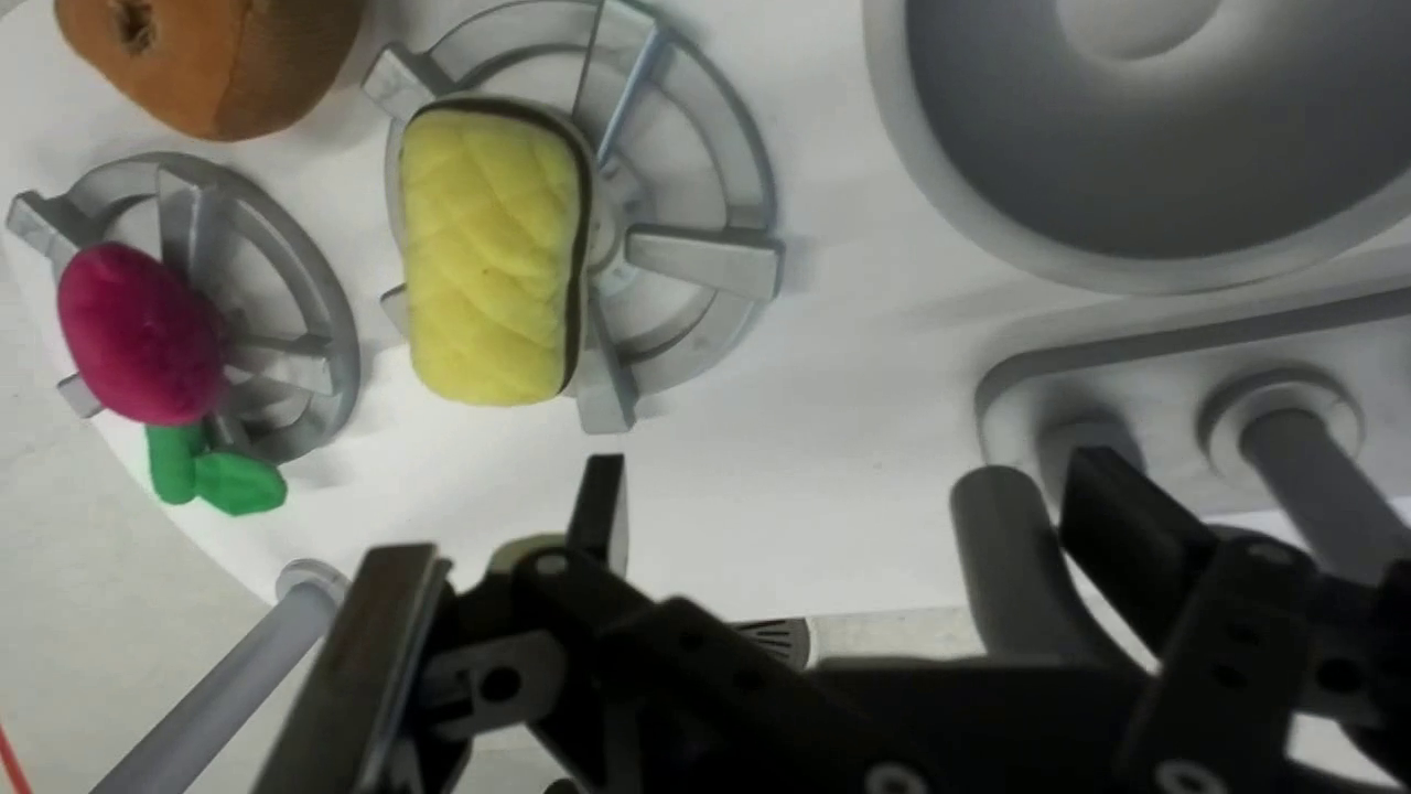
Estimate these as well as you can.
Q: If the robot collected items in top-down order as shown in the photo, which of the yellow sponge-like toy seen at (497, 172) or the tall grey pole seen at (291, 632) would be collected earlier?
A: the yellow sponge-like toy
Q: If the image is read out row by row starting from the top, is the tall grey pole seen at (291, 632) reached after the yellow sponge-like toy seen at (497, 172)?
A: yes
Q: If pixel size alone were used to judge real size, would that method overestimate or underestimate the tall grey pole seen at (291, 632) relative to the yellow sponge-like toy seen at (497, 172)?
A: underestimate
